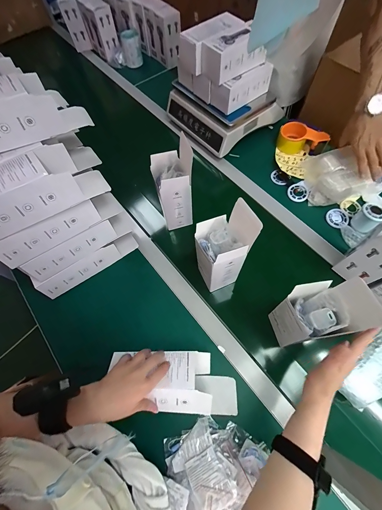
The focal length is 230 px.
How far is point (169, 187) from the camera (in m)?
0.528
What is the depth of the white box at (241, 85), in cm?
65.3
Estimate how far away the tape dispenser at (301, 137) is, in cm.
72.5
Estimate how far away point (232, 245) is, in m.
0.446
